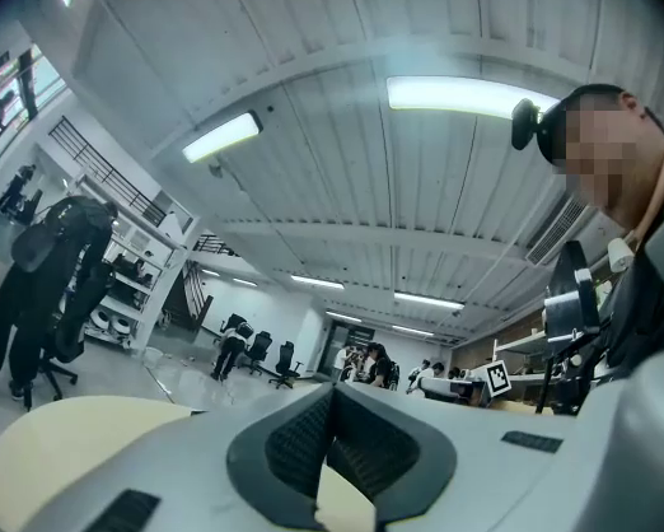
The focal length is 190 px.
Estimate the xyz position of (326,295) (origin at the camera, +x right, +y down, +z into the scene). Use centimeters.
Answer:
(-16.2, 85.3, 542.5)

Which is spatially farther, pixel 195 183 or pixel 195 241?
pixel 195 241

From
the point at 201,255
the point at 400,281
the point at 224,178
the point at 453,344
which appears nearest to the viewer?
the point at 224,178

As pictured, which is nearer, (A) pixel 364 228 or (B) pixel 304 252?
(A) pixel 364 228

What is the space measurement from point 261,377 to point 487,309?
5.515 m

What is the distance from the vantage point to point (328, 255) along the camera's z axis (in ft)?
11.821

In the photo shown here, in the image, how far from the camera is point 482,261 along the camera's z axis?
232.7 centimetres

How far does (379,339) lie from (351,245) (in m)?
3.166

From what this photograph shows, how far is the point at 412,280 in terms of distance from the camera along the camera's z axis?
3471mm

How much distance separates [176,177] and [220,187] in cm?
98.1

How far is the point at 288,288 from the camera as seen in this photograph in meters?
5.102

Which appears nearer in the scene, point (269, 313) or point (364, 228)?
point (364, 228)

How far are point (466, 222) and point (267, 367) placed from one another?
526.8 centimetres

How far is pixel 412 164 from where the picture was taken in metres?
1.603

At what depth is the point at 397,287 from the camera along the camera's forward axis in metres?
3.927

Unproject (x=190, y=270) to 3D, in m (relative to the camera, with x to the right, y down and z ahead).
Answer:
(-5.031, 0.065, 5.900)

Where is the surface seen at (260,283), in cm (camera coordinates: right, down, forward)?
(-212.9, 48.8, 545.5)

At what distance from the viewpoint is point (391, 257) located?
9.975 feet

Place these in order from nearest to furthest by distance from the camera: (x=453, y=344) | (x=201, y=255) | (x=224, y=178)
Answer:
(x=224, y=178) < (x=453, y=344) < (x=201, y=255)

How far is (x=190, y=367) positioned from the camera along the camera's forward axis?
280.2cm

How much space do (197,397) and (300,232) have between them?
2848 millimetres

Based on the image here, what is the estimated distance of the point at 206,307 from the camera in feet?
16.969

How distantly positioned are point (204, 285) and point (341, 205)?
584.8cm
